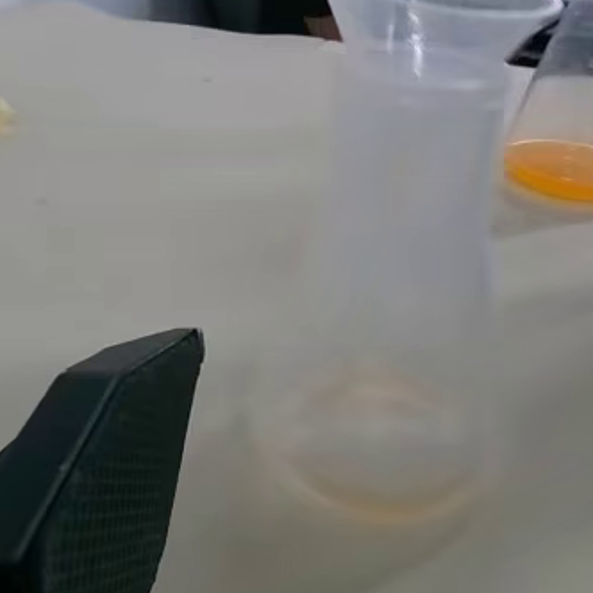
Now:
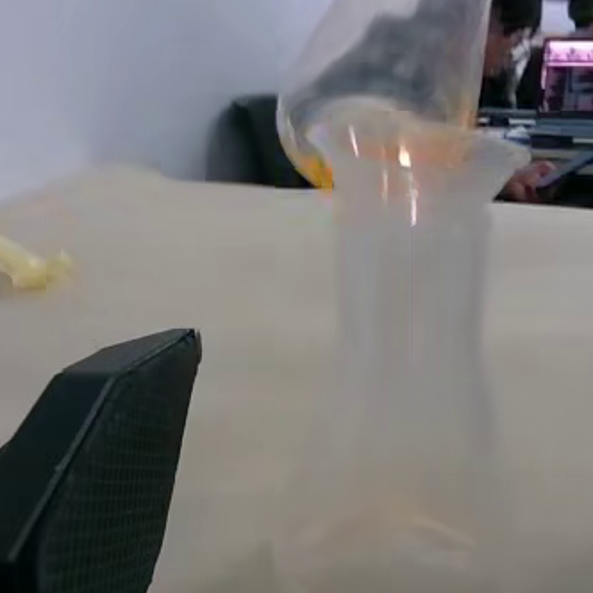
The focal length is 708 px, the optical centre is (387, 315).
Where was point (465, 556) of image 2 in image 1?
[445, 428]
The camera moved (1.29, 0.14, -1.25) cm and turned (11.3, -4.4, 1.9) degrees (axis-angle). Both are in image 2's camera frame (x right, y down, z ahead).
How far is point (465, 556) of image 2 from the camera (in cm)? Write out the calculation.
In image 1: (445, 428)
Lens distortion: small
Corrected for the turn = (445, 428) rotated by (-11.3, 4.4, -1.9) degrees = (511, 577)
Parallax in x = 511 - 465 = 46 px
Pixels from centre = 511 - 387 = 124 px
Depth = (focal length · move right - pixels from centre · move ahead) / parallax = (708 · 1.29 - 124 · (-1.25)) / 46 = (913.32 - (-155)) / 46 = 1068.32 / 46 = 23.2 cm
